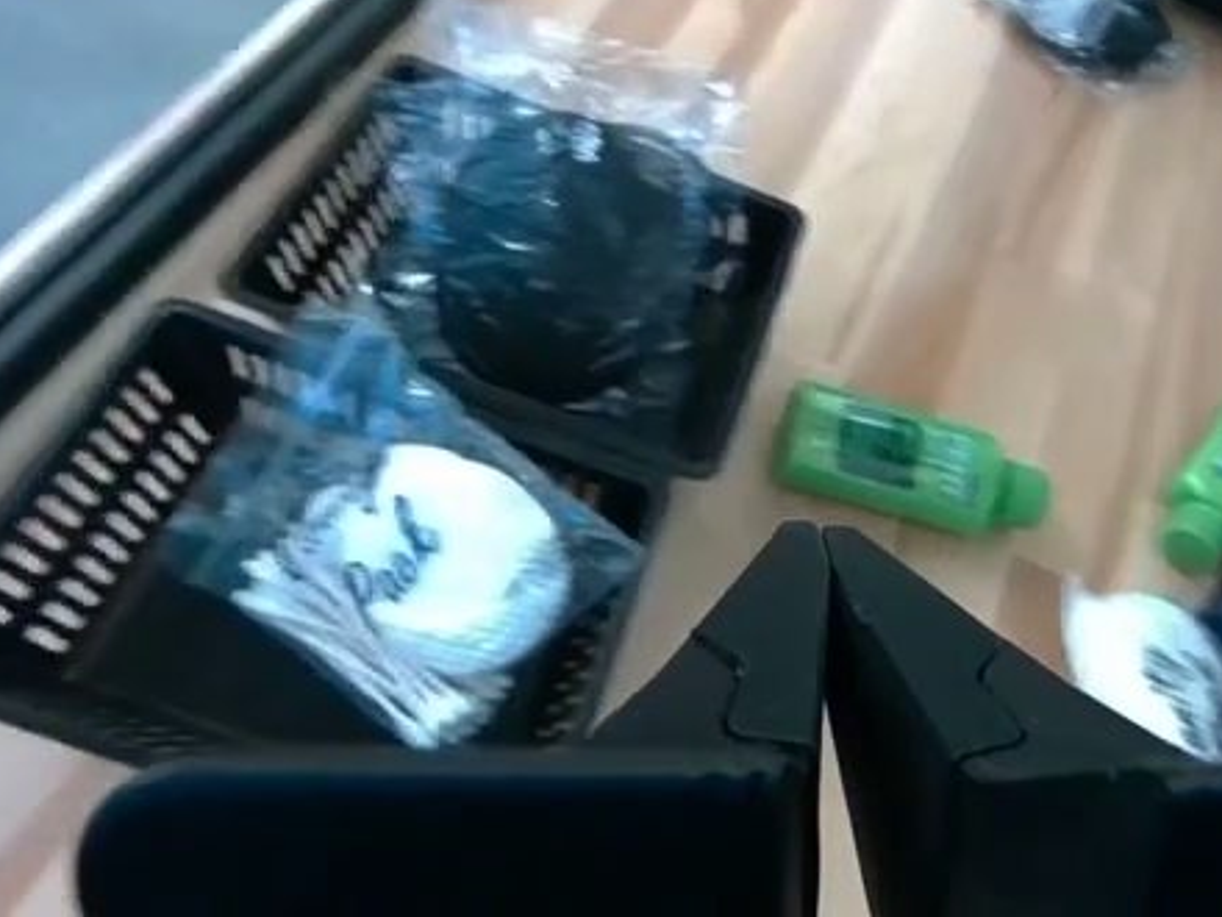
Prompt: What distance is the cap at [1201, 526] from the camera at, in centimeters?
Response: Around 33.3 centimeters.

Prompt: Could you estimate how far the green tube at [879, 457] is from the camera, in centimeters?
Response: Somewhere near 31.4 centimeters.

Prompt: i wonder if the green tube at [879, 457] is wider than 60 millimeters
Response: no

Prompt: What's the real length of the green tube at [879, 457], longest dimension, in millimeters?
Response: 101 millimeters, roughly.

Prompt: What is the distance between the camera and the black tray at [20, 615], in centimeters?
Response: That's 22.8 centimeters.

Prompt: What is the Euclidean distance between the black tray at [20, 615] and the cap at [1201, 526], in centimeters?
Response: It comes to 37.3 centimeters.

